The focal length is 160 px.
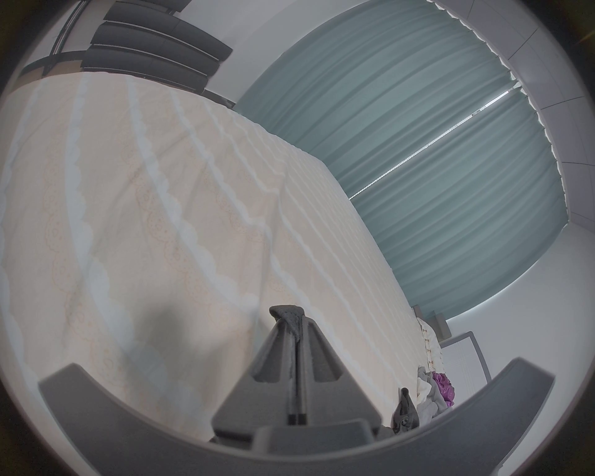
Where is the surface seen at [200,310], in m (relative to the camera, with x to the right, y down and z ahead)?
(-0.066, 0.049, 0.094)

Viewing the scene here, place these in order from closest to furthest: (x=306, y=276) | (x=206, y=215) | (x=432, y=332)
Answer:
(x=206, y=215), (x=306, y=276), (x=432, y=332)

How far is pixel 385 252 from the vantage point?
132.5 cm

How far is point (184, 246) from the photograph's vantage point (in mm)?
108

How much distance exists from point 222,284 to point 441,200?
5.169 feet

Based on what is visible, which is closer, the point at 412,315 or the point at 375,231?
the point at 412,315

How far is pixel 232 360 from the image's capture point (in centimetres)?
8.9

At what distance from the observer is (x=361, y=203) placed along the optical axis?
129.0 cm

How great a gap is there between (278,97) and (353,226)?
1.574m

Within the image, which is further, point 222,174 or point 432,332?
point 432,332

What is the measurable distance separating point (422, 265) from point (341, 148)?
1269 millimetres

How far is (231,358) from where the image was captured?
0.294ft

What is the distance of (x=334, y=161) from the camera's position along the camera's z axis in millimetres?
1282

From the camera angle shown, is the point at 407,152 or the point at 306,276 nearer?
the point at 306,276

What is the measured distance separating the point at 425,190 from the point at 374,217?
492 mm

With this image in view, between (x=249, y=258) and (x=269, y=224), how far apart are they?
0.066 m

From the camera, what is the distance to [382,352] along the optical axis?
0.901ft

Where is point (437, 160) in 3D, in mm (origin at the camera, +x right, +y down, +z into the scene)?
(1118, -620, 950)

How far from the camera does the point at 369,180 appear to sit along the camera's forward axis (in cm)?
121.6

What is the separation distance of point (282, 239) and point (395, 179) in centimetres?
131.7

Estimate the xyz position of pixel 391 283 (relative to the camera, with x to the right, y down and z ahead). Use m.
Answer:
(0.523, 0.252, 0.794)

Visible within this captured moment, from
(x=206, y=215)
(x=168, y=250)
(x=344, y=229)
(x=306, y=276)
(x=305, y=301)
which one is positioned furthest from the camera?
(x=344, y=229)

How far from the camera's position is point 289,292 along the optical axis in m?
0.171
